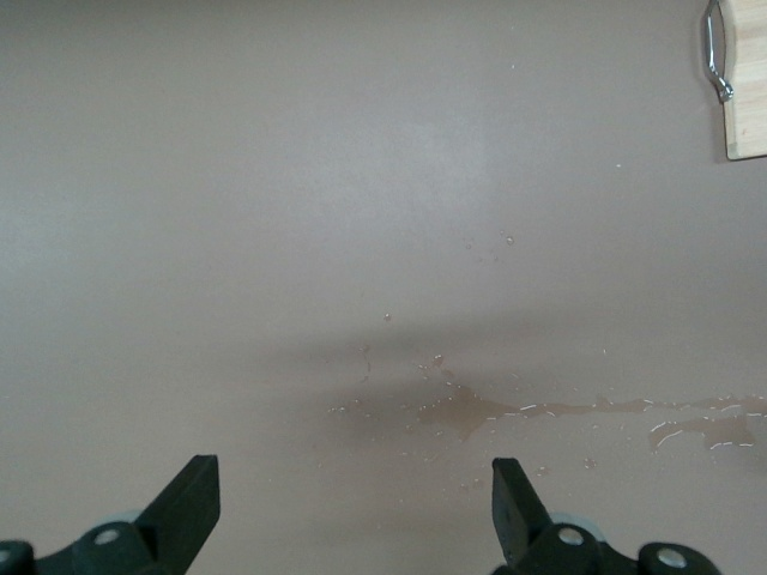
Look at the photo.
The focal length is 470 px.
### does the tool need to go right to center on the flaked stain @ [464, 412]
yes

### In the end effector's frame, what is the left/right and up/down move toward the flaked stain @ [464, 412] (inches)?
3.8 to the right; 4.1 down

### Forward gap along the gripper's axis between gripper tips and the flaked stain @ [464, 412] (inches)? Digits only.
13.9

